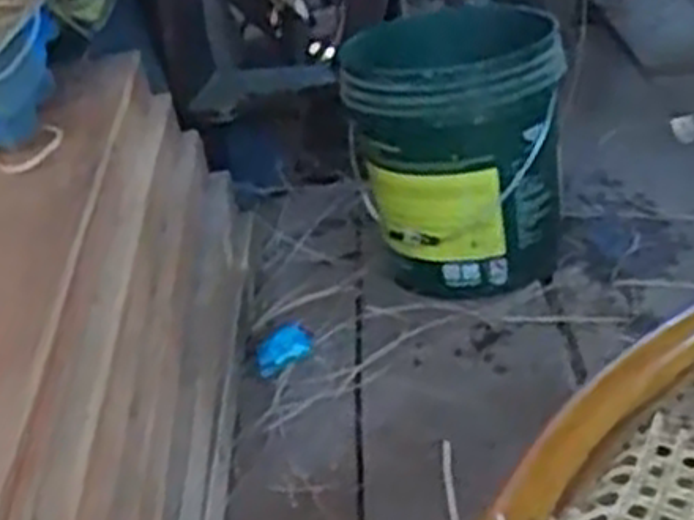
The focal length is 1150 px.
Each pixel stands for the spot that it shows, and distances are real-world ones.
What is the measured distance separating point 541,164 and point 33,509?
849 millimetres

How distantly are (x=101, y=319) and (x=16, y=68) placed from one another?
0.428 m

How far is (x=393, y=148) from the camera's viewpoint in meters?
1.524

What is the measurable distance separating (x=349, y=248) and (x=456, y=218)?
30.7 centimetres

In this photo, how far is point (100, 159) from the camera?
1.380 meters

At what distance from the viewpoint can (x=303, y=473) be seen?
1281 millimetres

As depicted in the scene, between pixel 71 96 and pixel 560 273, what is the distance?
0.720 metres

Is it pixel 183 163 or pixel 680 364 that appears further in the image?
pixel 183 163

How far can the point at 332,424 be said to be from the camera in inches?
53.63

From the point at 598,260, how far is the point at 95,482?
89.1cm

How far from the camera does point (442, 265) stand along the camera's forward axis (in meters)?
1.550

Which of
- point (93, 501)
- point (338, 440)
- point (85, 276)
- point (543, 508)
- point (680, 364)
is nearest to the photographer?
point (543, 508)

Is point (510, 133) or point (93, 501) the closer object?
point (93, 501)

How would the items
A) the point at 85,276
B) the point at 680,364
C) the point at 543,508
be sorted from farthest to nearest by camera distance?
1. the point at 85,276
2. the point at 680,364
3. the point at 543,508

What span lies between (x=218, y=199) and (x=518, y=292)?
0.460 metres

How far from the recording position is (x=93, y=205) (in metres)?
1.290

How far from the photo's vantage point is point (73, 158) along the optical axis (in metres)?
1.367

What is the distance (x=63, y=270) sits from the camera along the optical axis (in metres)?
1.123

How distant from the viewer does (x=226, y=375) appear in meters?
1.399

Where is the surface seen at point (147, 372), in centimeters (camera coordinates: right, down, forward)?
(-19.1, 10.9, 111.8)

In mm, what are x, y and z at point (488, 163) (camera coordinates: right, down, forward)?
(183, -125, 1473)

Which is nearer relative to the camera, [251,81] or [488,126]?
[488,126]

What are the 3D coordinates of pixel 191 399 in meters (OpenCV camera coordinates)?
(-0.164, 0.149, 1.230)
